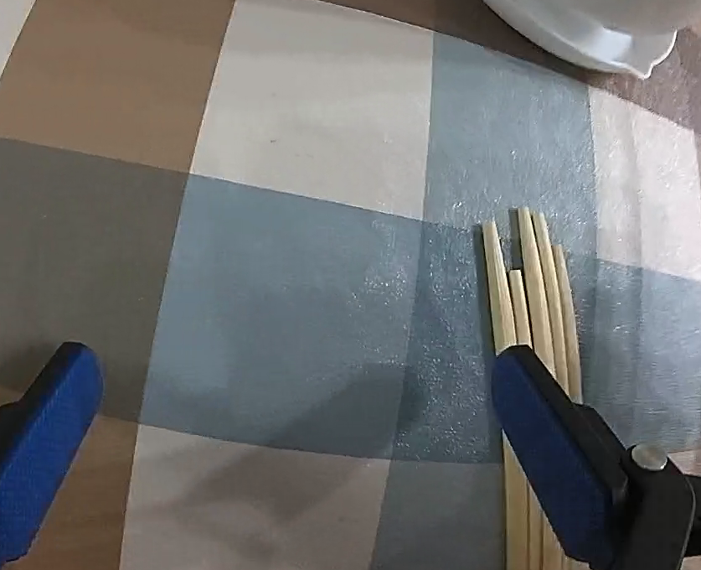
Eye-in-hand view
Q: How far is it from the spot at x=148, y=344 over to the spot at x=287, y=277 in millimetres?
A: 38 mm
Q: Which object, the spot at x=541, y=282 or the spot at x=148, y=344, has more distance to the camera?
A: the spot at x=541, y=282
Q: Is the spot at x=94, y=463 in excess of 80 mm from the lens?
A: yes
Q: For the log: distance between the spot at x=604, y=40 and the spot at x=425, y=144 in millimetres?
A: 74 mm
